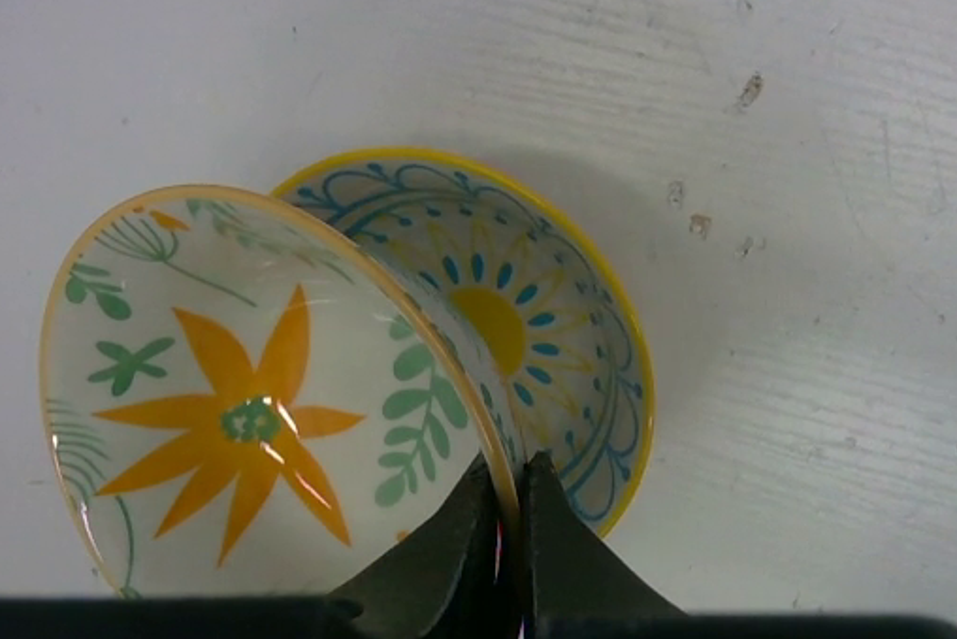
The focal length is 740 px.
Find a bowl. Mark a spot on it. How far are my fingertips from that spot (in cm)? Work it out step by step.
Where the fingertips would meet: at (508, 502), depth ≈ 14.8 cm
Bowl: at (451, 223), depth ≈ 20.9 cm
Forward = object depth - fingertip depth = 20.9 - 14.8 = 6.1 cm
Right of the fingertips ≈ -2.0 cm
Down from the fingertips ≈ -6.9 cm
Distance = √(forward² + right² + down²) = √(6.1² + (-2.0)² + (-6.9)²) = 9.4 cm
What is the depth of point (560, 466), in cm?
20.5
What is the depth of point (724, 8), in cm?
18.7
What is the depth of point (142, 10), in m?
0.238
